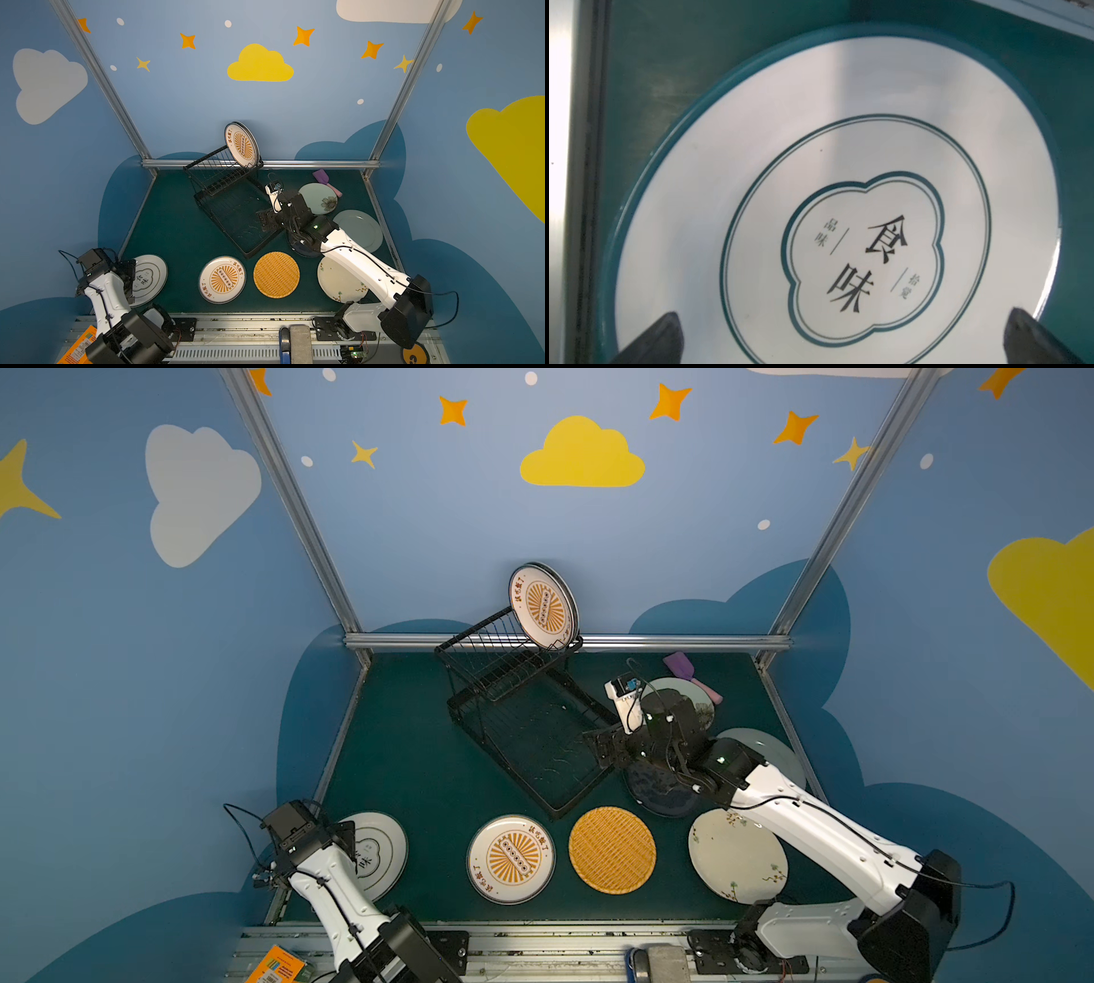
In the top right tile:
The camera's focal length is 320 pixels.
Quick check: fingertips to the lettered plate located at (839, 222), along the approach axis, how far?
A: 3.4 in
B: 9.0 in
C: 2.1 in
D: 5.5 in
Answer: C
